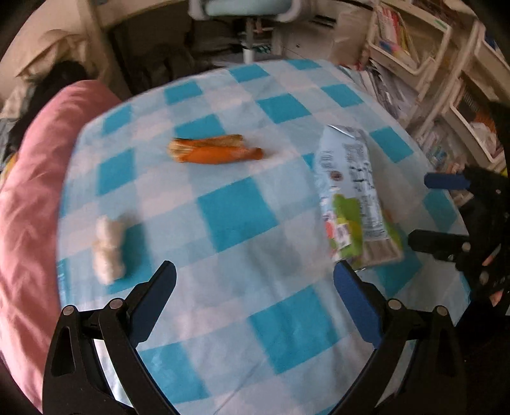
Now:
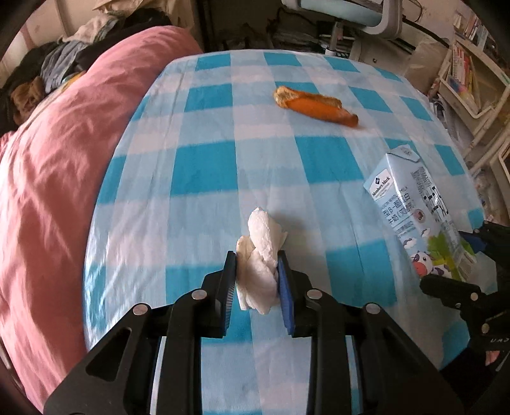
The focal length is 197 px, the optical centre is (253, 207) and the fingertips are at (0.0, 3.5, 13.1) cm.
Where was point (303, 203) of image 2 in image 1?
[215, 277]
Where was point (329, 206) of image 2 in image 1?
[242, 272]
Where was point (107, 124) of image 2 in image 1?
[43, 225]
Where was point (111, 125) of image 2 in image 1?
[47, 226]
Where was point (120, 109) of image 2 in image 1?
[49, 204]
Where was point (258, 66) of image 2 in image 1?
[157, 112]
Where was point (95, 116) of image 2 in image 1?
[33, 219]
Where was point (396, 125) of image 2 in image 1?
[316, 129]
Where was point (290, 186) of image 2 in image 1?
[199, 262]
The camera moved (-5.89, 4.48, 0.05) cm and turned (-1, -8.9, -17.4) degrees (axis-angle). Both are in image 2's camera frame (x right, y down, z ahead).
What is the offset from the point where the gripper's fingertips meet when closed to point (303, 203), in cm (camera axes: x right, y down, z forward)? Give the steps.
Match in image 1: (215, 277)
Lens distortion: small
Without the rotation = (215, 277) rotated by (1, 8.9, 17.4) degrees = (228, 262)
Shift in x = 228 − 303 = -75 px
Pixels from centre = 228 − 253 = -25 px
Depth = (focal length × move right − pixels from centre × move ahead) ÷ shift = (197 × (-5.89) − (-25) × 0.05) ÷ (-75) = (-1160.33 − (-1.25)) ÷ (-75) = -1159.08 ÷ (-75) = 15.5 cm
Right of the camera = (x − centre x) × depth ÷ focal length = (303 − 253) × 15.5 ÷ 197 = 3.9 cm
Down from the camera = (y − centre y) × depth ÷ focal length = (203 − 207) × 15.5 ÷ 197 = -0.3 cm
From the fingertips = (right, down, depth) − fingertips = (3.9, -0.3, 15.5) − (0.0, 3.5, 13.1) = (3.9, -3.8, 2.4) cm
Is that point where the fingertips would close? no
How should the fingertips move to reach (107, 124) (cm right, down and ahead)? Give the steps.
Match in image 1: (43, 225)
Lens distortion: too large to triangulate
Depth ≈ 17.6 cm
Right of the camera ≈ -18.1 cm
Down from the camera ≈ -10.3 cm
From the fingertips = (right, down, depth) − fingertips = (-18.1, -10.3, 17.6) − (0.0, 3.5, 13.1) = (-18.1, -13.8, 4.5) cm
Is that point where the fingertips would close? no
